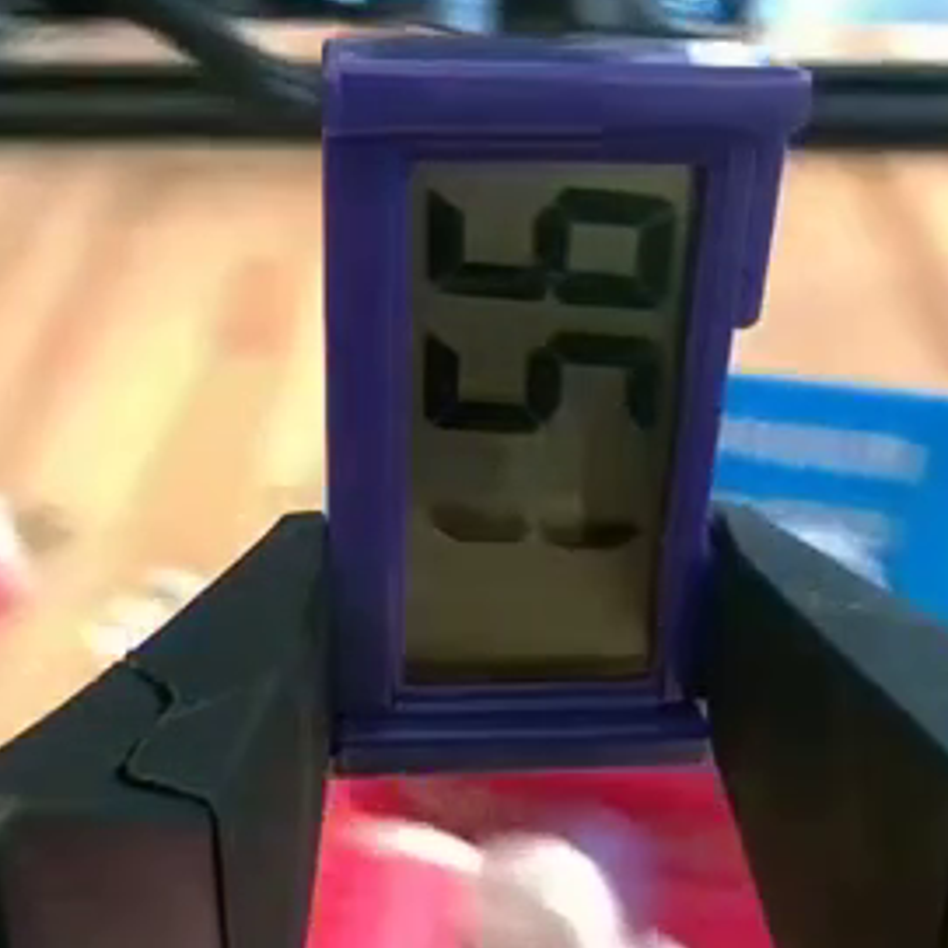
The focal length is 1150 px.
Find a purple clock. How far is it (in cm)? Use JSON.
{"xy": [554, 173], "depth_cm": 8.4}
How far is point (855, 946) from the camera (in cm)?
7.4
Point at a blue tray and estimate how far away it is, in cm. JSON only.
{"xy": [865, 463], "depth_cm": 32.6}
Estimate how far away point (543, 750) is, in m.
0.097
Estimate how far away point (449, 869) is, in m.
0.235
